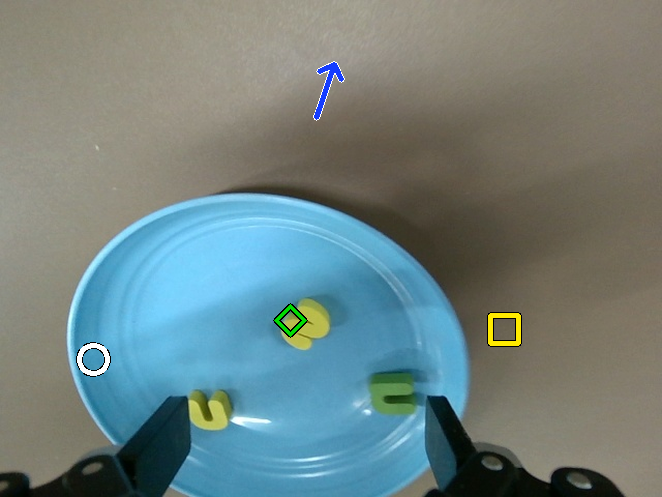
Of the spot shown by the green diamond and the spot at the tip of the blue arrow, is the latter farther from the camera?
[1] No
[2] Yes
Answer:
[1]
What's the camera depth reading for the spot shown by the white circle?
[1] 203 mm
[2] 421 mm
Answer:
[1]
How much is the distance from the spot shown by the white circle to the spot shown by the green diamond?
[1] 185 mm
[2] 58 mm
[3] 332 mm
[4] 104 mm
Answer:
[4]
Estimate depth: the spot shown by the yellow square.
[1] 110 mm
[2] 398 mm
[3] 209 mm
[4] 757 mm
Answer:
[3]
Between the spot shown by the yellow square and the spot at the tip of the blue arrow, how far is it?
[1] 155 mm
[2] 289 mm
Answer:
[1]
